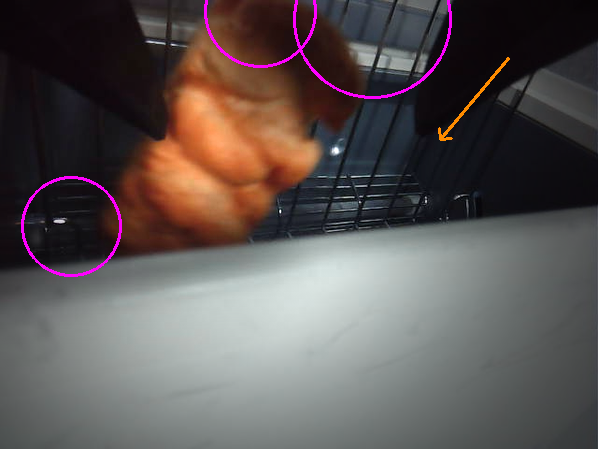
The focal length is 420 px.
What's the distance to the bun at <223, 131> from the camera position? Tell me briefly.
It's 12.9 centimeters away.
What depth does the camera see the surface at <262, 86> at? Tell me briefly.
Looks like 12.9 centimeters.
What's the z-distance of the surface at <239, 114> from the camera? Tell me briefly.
Approximately 13.0 centimeters.
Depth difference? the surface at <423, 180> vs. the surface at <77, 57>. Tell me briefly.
I'd say 25.2 centimeters.
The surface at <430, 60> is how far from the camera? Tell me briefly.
It's about 11.2 centimeters away.
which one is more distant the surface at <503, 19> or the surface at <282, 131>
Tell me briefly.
The surface at <282, 131>, it's more distant.
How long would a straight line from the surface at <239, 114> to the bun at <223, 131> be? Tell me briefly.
0.7 centimeters or so.
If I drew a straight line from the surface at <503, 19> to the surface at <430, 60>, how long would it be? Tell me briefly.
Roughly 3.2 centimeters.
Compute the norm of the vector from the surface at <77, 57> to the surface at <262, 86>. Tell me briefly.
It comes to 6.0 centimeters.
